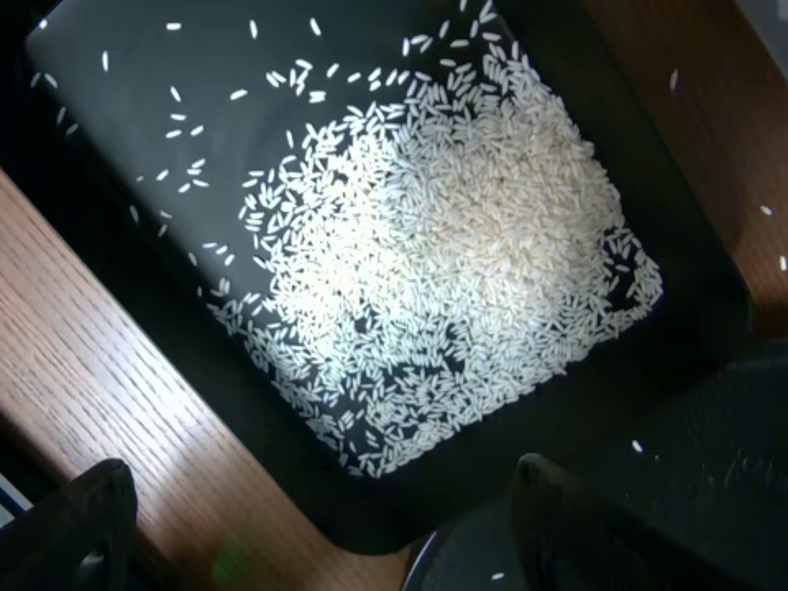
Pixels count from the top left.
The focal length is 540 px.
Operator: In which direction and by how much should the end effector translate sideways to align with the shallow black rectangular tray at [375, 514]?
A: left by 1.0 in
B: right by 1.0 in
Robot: B: right by 1.0 in
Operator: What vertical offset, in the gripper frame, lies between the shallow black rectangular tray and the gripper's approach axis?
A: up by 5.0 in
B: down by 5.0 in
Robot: B: down by 5.0 in
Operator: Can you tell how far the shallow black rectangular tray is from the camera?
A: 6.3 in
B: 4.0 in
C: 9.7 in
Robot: C: 9.7 in
